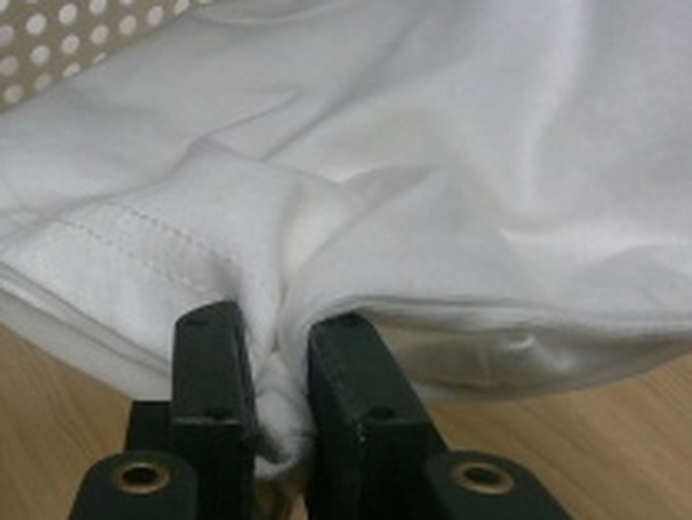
Which of the spot at pixel (249, 114) or the spot at pixel (31, 54) is the shorter distance from the camera?
=> the spot at pixel (249, 114)
what is distance of the hemmed cloth at (432, 167) to the camera
Give it in inches.
=> ~5.9 inches
Could you tell me how far apart the spot at pixel (610, 67) and the hemmed cloth at (432, 167) really are? Give it in inches.
=> ~1.9 inches
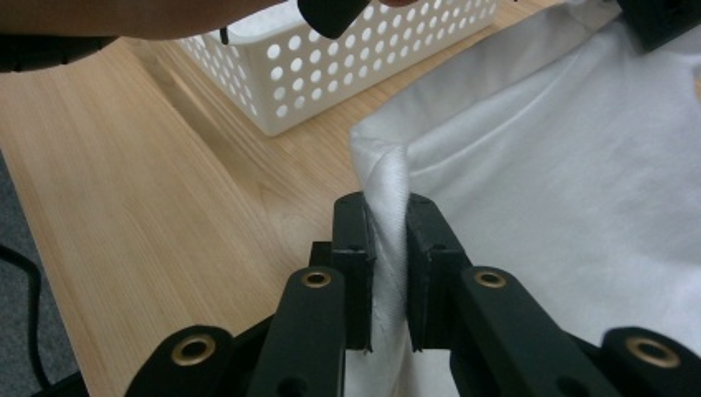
Which of the spot at pixel (296, 86) or the spot at pixel (245, 308) is the shorter distance from the camera?
=> the spot at pixel (245, 308)
what is distance of the spot at pixel (55, 265) to the camera
Give it in inches.
=> ~8.1 inches
Could you tell me how far apart the white perforated basket at (364, 57) and the spot at pixel (55, 265) really are? Give it in inches.
=> ~9.5 inches
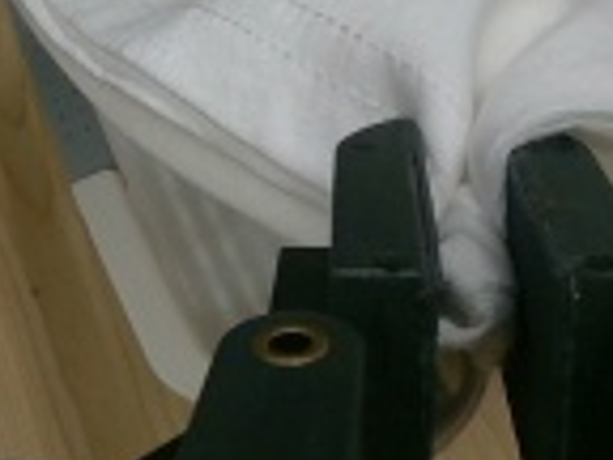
Which of the spot at pixel (78, 381) or the spot at pixel (568, 342) is the shorter distance from the camera?
=> the spot at pixel (568, 342)
what is distance of the spot at pixel (287, 87) to the camera
Give it in inches.
=> ~4.7 inches
Could you tell me how far apart the spot at pixel (227, 112) and the spot at pixel (287, 87) really are? Give it in inches.
=> ~0.3 inches
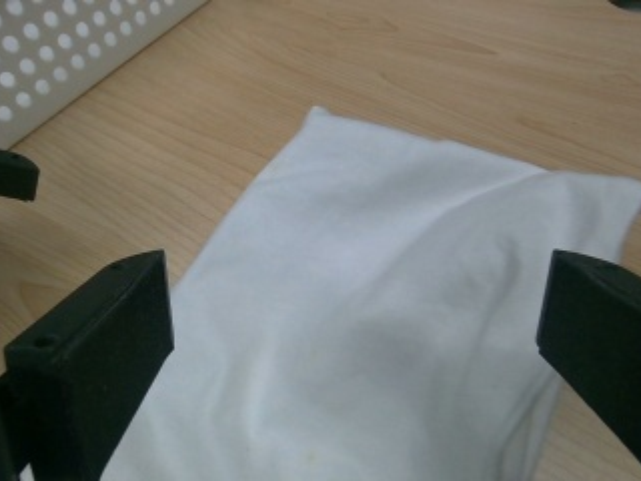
Which of the fabric at (375, 291) or the holed wall at (25, 61) is the shorter distance from the camera?
=> the fabric
what is distance of the spot at pixel (147, 241) to the camera
Give it in inches.
=> ~9.1 inches
Could you tell me how far apart the holed wall at (25, 61) and the fabric at (375, 291) really are? Give it in inches.
=> ~10.3 inches
